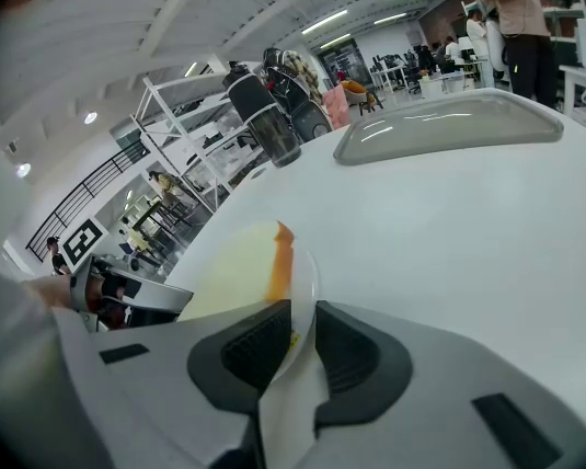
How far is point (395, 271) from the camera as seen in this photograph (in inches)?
4.10

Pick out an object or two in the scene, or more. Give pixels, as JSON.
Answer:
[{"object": "bread", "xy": [234, 277]}]

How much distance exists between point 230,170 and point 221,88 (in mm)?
1843

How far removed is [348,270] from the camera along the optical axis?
127 millimetres

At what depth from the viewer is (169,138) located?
1.514 metres

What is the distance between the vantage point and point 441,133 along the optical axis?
0.516 ft

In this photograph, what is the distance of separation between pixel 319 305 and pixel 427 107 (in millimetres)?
430

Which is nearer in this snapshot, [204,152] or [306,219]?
[306,219]

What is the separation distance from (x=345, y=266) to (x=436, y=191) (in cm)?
11.3

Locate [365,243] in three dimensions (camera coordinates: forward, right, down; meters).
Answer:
(0.134, 0.061, 0.009)

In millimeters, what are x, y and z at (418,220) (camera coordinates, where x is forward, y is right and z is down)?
(116, 104, -10)

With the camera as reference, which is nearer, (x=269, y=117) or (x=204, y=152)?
(x=269, y=117)

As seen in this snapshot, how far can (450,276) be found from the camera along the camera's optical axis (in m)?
0.079

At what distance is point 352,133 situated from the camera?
30.7 cm

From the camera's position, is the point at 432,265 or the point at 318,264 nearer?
the point at 432,265

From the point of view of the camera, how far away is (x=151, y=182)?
5.902 m

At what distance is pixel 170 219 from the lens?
396.1 cm

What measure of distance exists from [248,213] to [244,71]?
1.024ft
